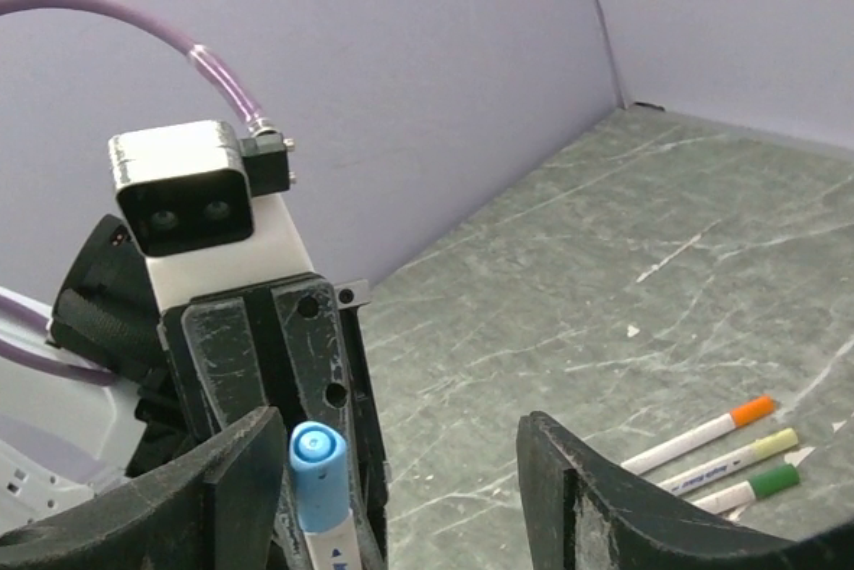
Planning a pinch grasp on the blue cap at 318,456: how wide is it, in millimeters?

12 mm

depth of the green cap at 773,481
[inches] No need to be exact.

16 in

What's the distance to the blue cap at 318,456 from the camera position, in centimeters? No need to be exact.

13 cm

